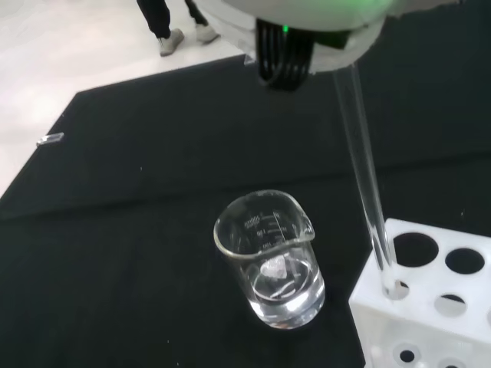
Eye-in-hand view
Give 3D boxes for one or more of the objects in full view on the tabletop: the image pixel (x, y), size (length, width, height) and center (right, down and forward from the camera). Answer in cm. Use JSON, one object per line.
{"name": "glass beaker", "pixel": [265, 236], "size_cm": [6.7, 6.5, 9.8], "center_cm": [2.4, 6.3, 37.2]}

